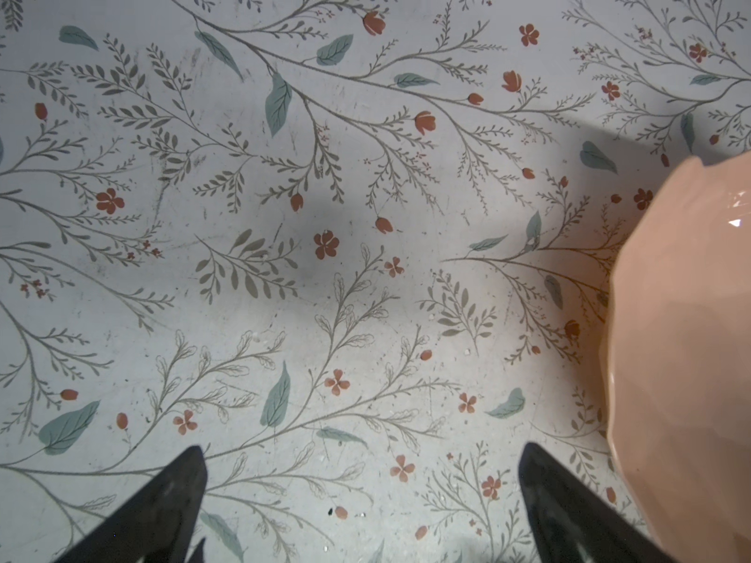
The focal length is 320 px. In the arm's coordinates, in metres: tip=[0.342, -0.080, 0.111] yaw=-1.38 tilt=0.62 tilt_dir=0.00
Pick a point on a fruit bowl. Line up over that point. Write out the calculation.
Fruit bowl: pixel (714, 341)
Spot straight below the gripper: (336, 398)
Error right in the picture ≈ 0.264 m
Error up in the picture ≈ 0.027 m
Picture right, in the arm's axes = (cos(yaw), sin(yaw)) = (cos(-1.38), sin(-1.38)) = (0.190, -0.982)
Picture up, in the arm's axes = (-sin(yaw), cos(yaw)) = (0.982, 0.190)
Move = error right × picture right + error up × picture up = 0.264 × (0.190, -0.982) + 0.027 × (0.982, 0.190) = (0.077, -0.254) m
New position = tip + move = (0.342, -0.080) + (0.077, -0.254) = (0.419, -0.334) m
Distance to move = √(0.077² + (-0.254)²) = 0.265 m
Lined up to begin with (within 0.02 m)? 0.265 ≥ 0.02, so no
